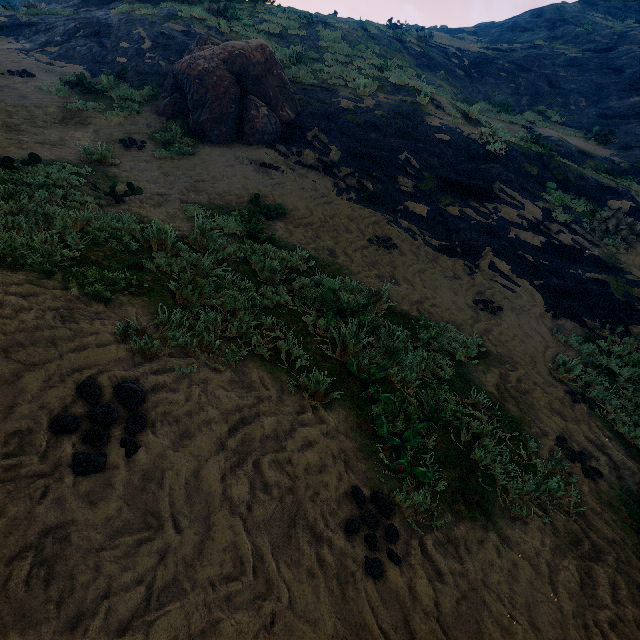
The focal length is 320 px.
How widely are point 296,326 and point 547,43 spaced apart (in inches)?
1170

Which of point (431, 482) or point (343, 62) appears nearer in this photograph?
point (431, 482)

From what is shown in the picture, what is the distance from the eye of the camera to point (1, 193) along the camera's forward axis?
158 inches

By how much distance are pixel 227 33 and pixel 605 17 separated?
96.3 feet

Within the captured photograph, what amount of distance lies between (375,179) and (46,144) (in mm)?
7892

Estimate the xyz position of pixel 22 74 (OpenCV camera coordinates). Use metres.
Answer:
(-9.51, -7.85, 10.23)

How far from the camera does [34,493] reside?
1.70m

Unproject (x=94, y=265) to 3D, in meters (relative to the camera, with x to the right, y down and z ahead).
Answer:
(-2.60, -0.63, 3.68)

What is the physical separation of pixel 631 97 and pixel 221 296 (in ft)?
77.4

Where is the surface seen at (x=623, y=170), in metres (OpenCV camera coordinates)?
(11.54, -5.68, 12.16)

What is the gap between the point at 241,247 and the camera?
5406mm

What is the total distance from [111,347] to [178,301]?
1125mm

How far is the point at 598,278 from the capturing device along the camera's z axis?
7.88m

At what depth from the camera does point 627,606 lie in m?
2.54

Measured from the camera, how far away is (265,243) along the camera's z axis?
5852 millimetres

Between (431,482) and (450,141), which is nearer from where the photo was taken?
(431,482)

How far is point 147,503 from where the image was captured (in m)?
1.93

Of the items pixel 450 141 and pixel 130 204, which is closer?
pixel 130 204

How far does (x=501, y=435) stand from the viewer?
377 centimetres

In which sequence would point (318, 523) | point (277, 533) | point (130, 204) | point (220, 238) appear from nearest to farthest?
point (277, 533) < point (318, 523) < point (220, 238) < point (130, 204)

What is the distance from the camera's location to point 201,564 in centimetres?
180

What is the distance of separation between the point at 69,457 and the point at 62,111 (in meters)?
11.0

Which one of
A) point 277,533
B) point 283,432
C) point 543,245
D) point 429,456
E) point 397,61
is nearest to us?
point 277,533
